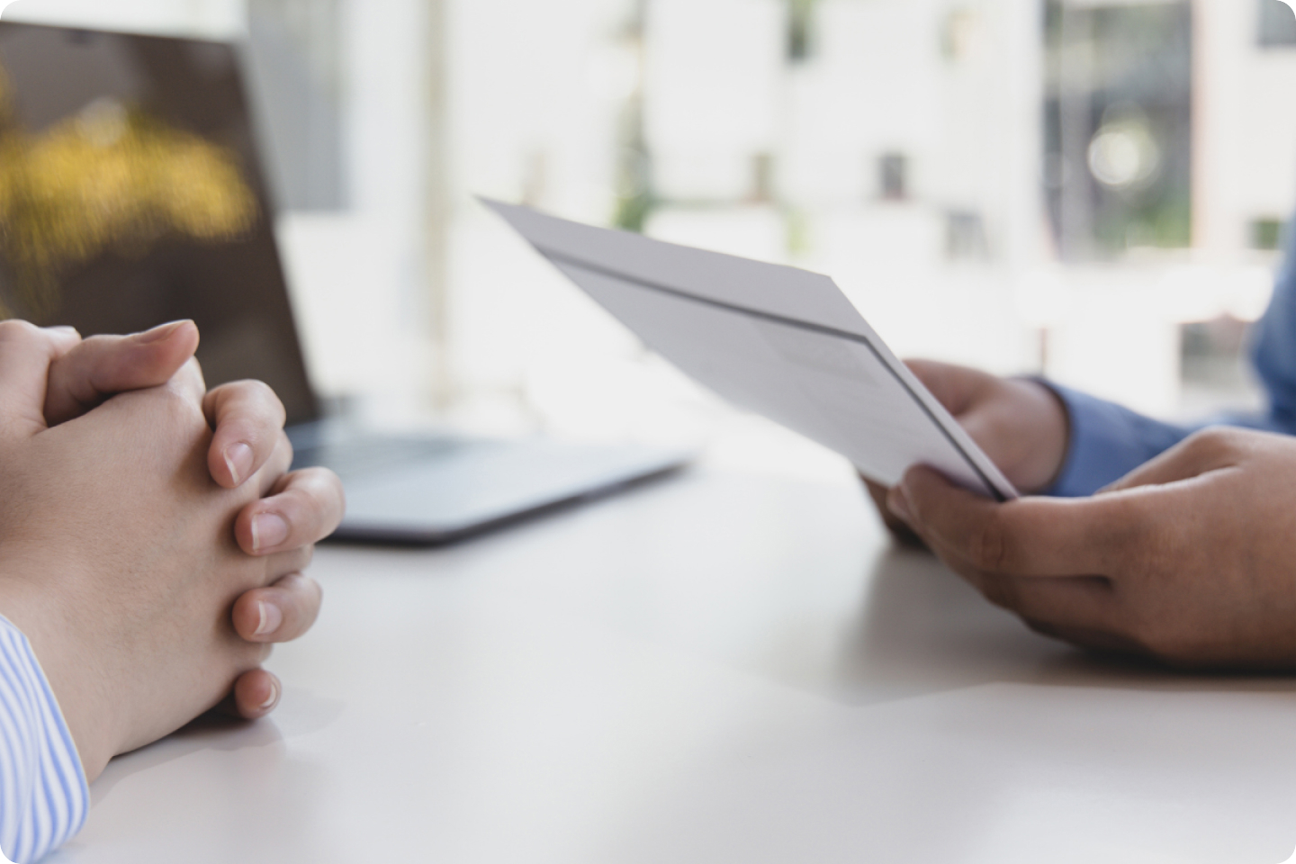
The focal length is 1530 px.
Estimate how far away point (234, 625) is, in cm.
56.0
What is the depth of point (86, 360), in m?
0.552
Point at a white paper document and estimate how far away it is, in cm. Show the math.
Pixel: (770, 345)
Opposite edges: (490, 201), (1015, 492)
Span in pixels = sqrt((1015 - 490)^2 + (492 - 201)^2) = 600 px
Actual span: about 24.0 cm
Distance from the camera = focal length * actual span / span in pixels = 1530 * 24.0 / 600 = 61.2 cm
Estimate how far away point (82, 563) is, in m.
0.522
